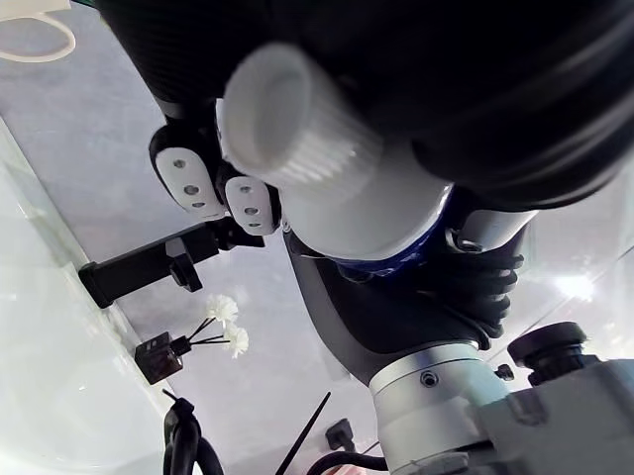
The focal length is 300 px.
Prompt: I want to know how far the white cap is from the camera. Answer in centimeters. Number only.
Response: 5.7

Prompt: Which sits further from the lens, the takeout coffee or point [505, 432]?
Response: can't see any takeout coffee

